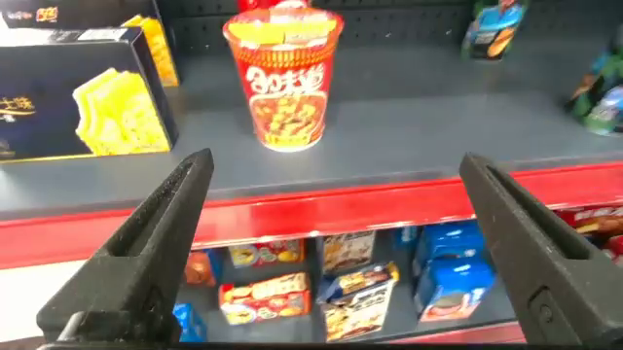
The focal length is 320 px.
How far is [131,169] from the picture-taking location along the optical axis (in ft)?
0.91

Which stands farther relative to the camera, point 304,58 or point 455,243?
point 455,243

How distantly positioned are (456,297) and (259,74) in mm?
479

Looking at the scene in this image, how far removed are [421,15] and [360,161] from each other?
0.29 m

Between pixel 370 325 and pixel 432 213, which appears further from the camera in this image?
pixel 370 325

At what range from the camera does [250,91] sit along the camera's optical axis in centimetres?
26.0

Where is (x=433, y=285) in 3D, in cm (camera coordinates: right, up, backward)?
(19.6, -17.5, -51.3)

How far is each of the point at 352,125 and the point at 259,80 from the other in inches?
4.54

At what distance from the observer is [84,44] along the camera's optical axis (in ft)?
0.74

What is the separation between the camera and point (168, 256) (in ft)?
0.29

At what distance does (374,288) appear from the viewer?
0.46m

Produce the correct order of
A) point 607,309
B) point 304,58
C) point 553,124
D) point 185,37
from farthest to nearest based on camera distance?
point 185,37 → point 553,124 → point 304,58 → point 607,309

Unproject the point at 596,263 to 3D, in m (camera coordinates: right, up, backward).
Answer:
(0.068, -0.021, -0.075)

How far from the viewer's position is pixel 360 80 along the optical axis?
0.39 m

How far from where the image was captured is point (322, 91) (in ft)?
0.87

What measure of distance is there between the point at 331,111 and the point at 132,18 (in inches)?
9.13

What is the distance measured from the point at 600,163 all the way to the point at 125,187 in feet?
1.35

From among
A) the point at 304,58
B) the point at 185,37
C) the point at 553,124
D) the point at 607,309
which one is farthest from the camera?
the point at 185,37

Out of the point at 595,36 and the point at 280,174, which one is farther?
the point at 595,36

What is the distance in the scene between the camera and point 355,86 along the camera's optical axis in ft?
1.26

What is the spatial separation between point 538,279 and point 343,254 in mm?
531

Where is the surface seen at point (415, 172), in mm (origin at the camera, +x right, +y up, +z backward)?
(87, 4, -270)

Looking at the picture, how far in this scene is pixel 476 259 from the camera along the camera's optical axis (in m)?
0.52
